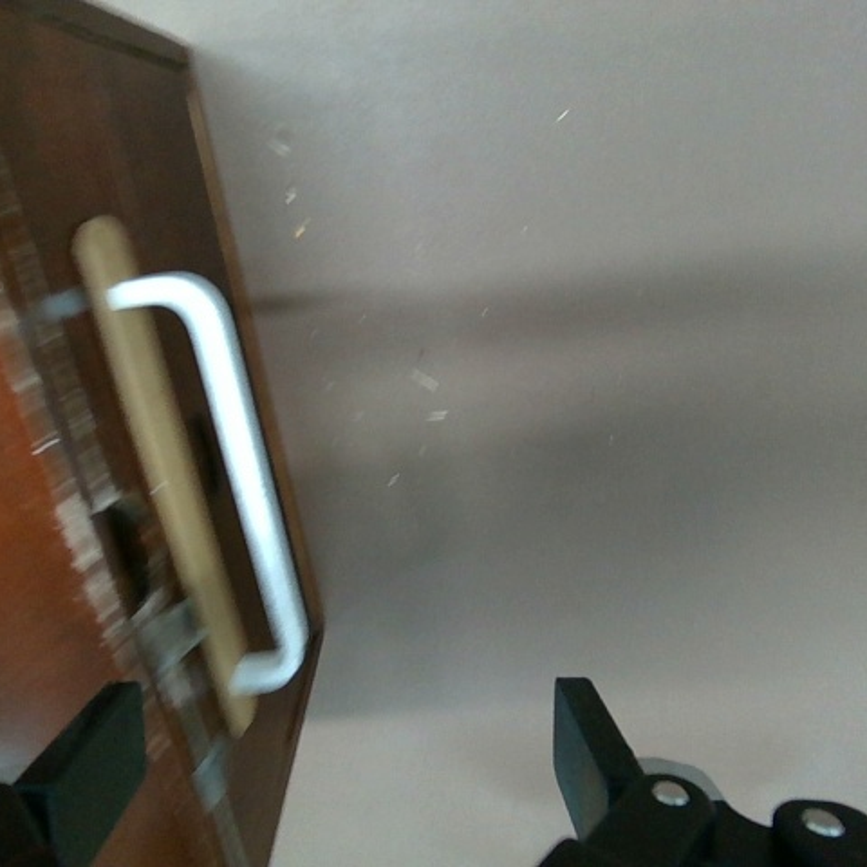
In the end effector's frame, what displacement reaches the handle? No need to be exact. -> 5 cm left, then 10 cm up, then 7 cm forward
